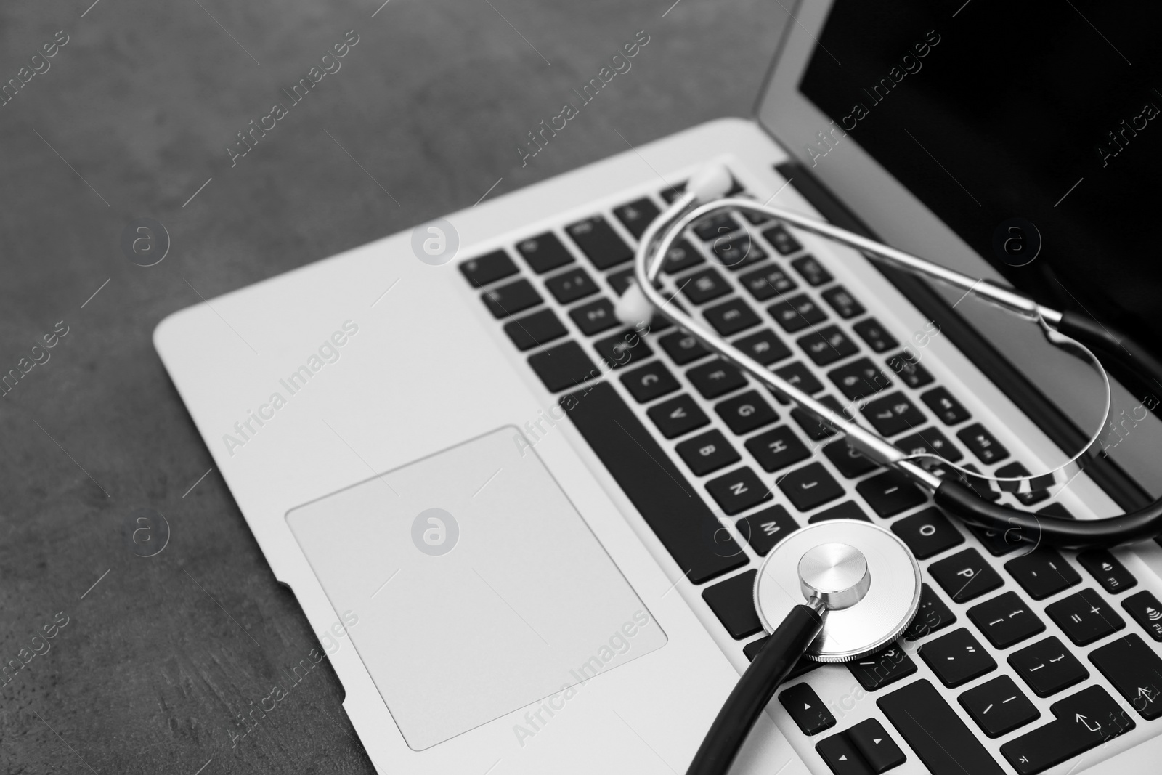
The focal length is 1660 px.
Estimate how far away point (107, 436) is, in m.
0.586
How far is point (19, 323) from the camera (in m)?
0.622
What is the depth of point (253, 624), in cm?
53.9
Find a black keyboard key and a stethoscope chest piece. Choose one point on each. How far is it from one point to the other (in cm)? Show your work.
Black keyboard key: pixel (654, 484), depth ≈ 54.6 cm
Stethoscope chest piece: pixel (842, 586), depth ≈ 50.3 cm
Offset across the image ≈ 6.2 cm
Depth offset = 54.6 - 50.3 = 4.3 cm
Total distance = √(offset across the image² + depth offset²) = √(6.2² + 4.3²) = 7.5 cm
